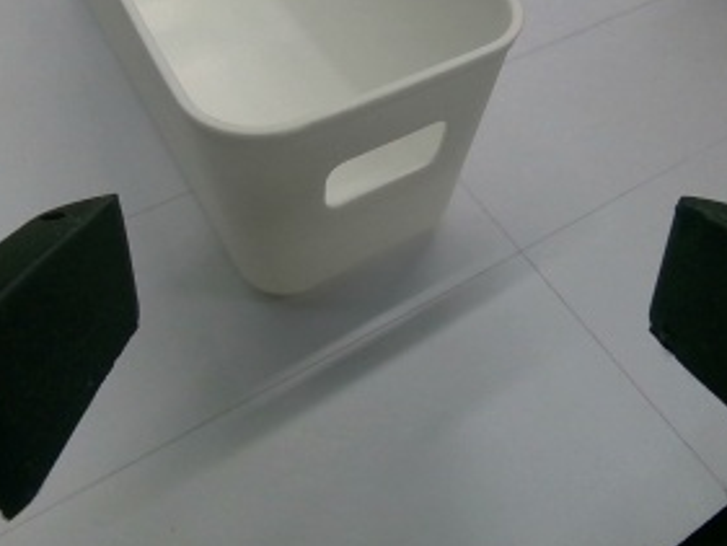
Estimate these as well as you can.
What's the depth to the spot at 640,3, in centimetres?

31 centimetres.

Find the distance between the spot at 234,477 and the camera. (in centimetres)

18 centimetres.

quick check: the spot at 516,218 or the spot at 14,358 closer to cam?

The spot at 14,358.

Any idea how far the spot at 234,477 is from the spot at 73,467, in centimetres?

5 centimetres.

